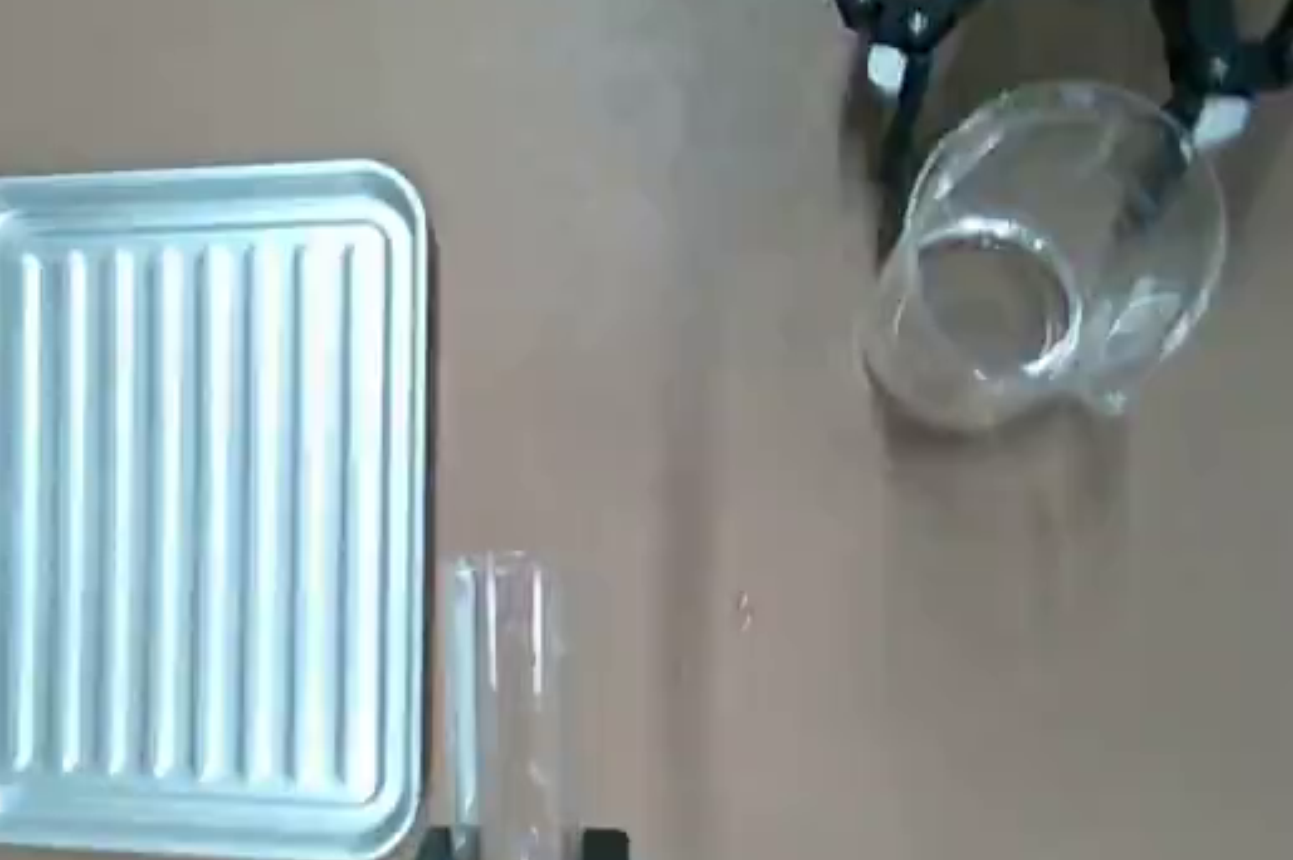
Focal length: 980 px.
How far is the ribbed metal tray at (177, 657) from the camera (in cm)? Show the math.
Actual span ≈ 25.6 cm
Edge pixels: (178, 172), (178, 853)
Apparent span = 853 - 172 = 681 px
Distance = focal length * actual span / apparent span = 980 * 25.6 / 681 = 36.8 cm
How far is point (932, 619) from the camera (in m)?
0.338
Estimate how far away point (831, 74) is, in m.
0.342
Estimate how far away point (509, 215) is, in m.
0.357
